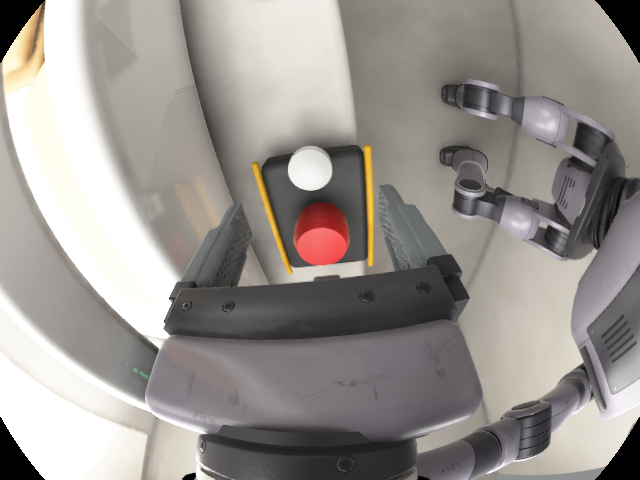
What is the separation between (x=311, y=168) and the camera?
16.1cm

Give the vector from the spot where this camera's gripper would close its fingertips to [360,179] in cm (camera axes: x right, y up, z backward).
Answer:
(4.4, 3.7, -4.8)

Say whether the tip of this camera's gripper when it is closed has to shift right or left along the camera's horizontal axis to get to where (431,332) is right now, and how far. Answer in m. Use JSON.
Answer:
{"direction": "right", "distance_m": 0.035}

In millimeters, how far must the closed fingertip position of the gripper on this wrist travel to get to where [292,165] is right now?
44

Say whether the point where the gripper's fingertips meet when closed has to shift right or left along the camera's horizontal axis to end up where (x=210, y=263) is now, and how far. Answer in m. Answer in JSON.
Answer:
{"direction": "left", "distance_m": 0.048}

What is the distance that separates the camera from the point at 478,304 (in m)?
1.352

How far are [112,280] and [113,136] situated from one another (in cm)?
26.8

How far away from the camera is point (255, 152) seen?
0.213 meters

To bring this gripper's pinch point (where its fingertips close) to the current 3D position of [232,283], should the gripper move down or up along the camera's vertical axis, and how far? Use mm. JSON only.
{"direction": "down", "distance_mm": 45}

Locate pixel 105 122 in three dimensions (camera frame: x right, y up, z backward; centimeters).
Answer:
(-12.1, 6.6, -6.8)

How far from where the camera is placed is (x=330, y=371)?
0.146ft

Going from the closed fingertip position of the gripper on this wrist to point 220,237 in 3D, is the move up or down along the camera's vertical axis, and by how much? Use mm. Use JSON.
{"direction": "down", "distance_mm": 19}

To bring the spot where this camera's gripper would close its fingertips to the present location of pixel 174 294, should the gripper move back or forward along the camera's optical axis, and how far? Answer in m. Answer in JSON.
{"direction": "back", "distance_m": 0.071}

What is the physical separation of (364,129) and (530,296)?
124.1 cm

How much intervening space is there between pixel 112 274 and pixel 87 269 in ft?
0.974

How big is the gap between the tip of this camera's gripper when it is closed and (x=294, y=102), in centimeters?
11.6

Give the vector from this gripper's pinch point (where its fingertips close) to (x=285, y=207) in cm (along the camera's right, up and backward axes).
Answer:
(-2.9, 1.2, -6.7)

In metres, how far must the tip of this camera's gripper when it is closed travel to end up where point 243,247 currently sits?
0.053

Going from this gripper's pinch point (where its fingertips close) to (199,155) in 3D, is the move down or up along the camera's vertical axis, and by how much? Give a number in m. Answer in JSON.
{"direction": "up", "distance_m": 0.058}

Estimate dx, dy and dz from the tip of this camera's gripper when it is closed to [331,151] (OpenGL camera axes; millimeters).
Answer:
(17, 61, -39)
